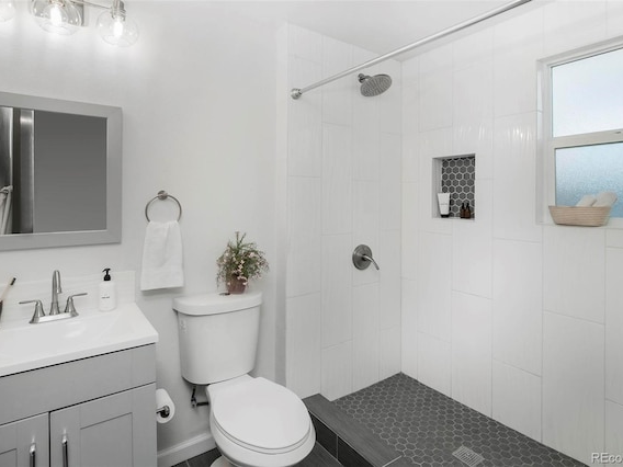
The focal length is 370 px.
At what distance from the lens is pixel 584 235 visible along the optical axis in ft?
5.77

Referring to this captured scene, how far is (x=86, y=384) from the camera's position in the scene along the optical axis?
4.08 ft

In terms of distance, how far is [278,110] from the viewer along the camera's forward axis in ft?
7.07

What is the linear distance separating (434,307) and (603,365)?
917 mm

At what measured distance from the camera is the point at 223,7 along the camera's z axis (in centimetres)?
195

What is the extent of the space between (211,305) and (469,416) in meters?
1.61

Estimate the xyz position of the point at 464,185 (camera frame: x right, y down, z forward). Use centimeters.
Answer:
(97, -30, 237)

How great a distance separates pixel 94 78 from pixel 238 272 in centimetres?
108

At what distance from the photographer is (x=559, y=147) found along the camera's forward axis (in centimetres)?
192

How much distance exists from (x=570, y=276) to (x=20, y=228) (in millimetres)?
2455

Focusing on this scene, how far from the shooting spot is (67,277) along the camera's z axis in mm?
1602

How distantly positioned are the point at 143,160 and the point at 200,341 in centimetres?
90

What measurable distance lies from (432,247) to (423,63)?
1.21 m

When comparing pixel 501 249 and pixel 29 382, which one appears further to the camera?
pixel 501 249

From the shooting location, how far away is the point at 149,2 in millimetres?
1754

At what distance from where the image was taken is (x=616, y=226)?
174 cm

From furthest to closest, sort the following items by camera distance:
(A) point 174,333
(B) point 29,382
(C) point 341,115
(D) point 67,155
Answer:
(C) point 341,115
(A) point 174,333
(D) point 67,155
(B) point 29,382

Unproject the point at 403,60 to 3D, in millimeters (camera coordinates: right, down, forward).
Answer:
(631, -1191, 2578)

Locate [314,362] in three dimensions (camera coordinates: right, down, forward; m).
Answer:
(0.02, 0.76, 2.22)

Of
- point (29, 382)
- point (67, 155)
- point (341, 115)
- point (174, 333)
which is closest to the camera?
point (29, 382)

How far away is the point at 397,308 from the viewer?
8.68 ft

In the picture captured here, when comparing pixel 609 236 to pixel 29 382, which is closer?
pixel 29 382
